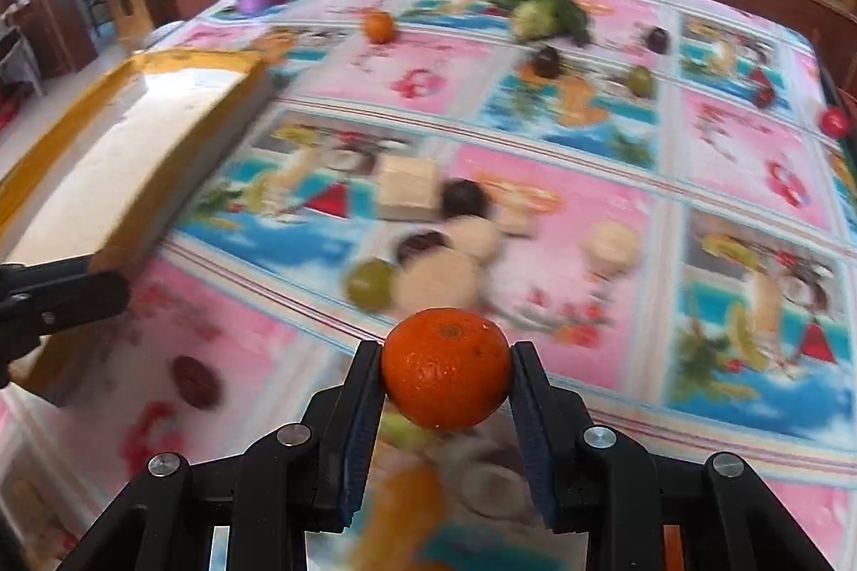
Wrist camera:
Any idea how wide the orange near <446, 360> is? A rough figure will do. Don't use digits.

three centimetres

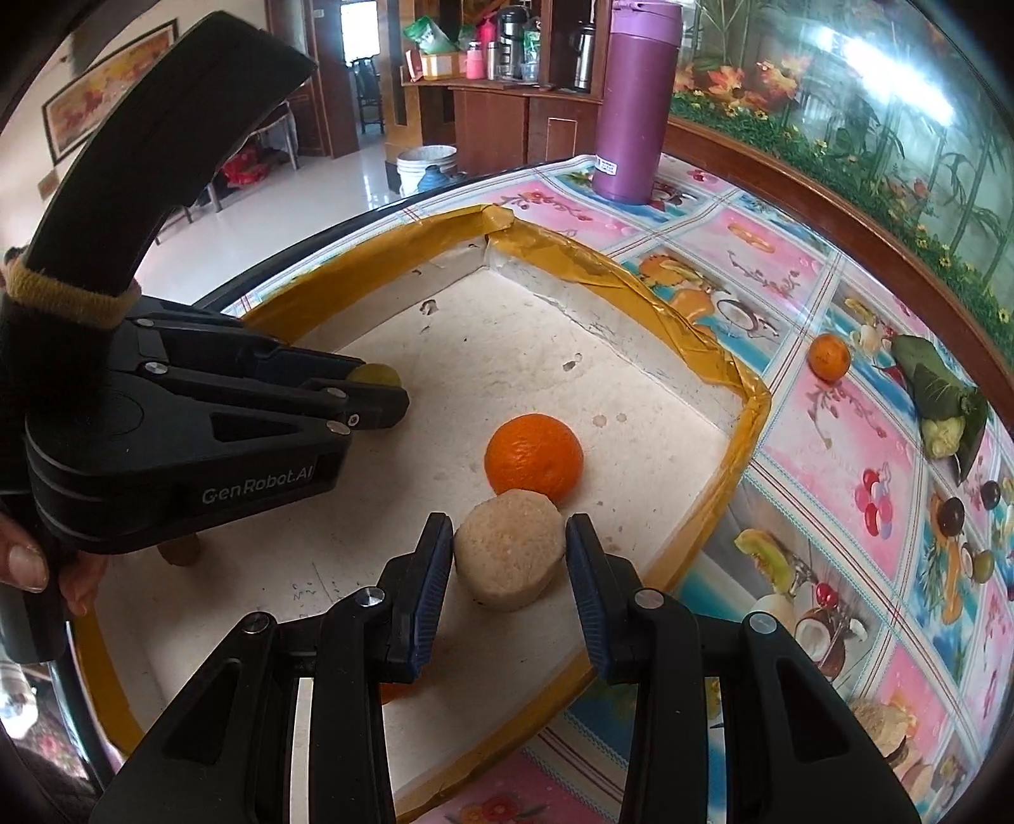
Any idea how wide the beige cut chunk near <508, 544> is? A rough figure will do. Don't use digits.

three centimetres

